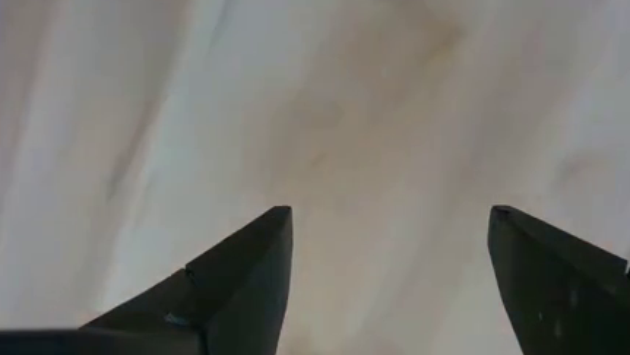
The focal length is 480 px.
[request] Tell me if pixel (31, 173) is beyond 76mm from the camera. Reply YES or NO.
[reply] YES
[request] Tell me if pixel (31, 148) is beyond 400mm from the camera. Reply YES or NO.
[reply] NO
[request] Tell me if pixel (62, 92) is beyond 220mm from the camera. Reply YES or NO.
[reply] NO
[request] Tell me if pixel (265, 46) is beyond 120mm from the camera. Reply YES or NO.
[reply] YES
[request] Tell me if pixel (34, 157) is beyond 120mm from the camera. Reply YES or NO.
[reply] YES
[request] Tell me if pixel (146, 143) is beyond 100mm from the camera. Reply YES or NO.
[reply] YES
[request] How far does pixel (541, 292) lie from the point of view of this shot? Use a full sentence.
[reply] In this image, the depth of pixel (541, 292) is roughly 85mm.
